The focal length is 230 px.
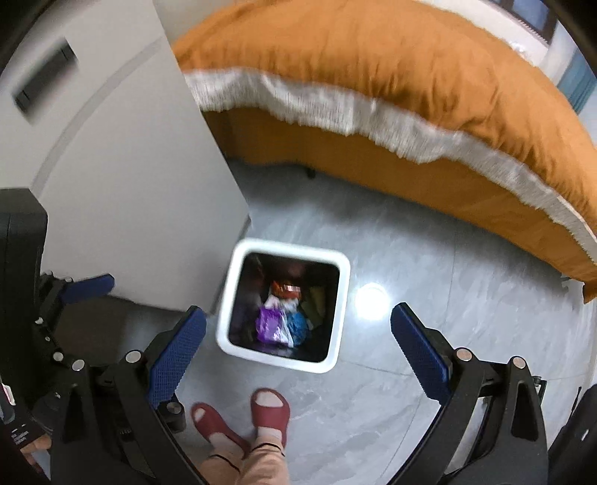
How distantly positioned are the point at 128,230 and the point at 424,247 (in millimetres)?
793

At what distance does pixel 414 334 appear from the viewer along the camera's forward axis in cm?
8.5

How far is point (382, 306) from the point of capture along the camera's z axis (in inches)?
25.30

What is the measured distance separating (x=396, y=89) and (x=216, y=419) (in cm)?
94.5

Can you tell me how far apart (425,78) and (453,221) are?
1.969 ft

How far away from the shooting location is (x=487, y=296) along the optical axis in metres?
0.609

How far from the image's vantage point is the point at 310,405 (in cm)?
55.6

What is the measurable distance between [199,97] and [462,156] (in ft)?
1.869

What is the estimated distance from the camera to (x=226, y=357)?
2.030ft

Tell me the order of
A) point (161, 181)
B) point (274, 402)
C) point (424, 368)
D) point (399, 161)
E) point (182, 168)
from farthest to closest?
point (274, 402)
point (399, 161)
point (182, 168)
point (161, 181)
point (424, 368)

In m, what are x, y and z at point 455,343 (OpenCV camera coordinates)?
(0.520, 0.322, 0.575)

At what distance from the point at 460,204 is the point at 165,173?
70.2 centimetres

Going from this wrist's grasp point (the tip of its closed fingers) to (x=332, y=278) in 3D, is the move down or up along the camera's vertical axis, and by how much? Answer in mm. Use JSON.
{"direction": "down", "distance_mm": 33}

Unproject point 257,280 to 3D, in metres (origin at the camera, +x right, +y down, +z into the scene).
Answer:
(-0.096, 0.083, 0.535)

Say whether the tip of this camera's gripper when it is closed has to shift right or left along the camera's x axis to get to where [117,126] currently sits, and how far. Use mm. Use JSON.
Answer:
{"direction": "left", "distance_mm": 214}

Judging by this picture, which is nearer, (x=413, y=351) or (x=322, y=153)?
(x=413, y=351)

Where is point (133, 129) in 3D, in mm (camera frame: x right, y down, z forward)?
(-207, -146, 206)

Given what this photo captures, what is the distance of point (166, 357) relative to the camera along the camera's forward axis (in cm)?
7.1

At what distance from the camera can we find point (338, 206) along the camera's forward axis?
760 mm

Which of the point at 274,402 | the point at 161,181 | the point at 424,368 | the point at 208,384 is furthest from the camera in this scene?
the point at 208,384

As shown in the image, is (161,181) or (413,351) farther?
(161,181)

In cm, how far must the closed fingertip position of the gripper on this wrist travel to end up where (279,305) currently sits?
50.7

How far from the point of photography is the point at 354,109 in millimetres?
361

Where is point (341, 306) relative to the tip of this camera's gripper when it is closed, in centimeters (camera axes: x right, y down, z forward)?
(7.1, 6.5, 24.0)

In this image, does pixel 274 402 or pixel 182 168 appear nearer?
pixel 182 168

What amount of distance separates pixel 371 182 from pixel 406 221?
0.217 m

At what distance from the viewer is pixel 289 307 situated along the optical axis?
0.611 meters
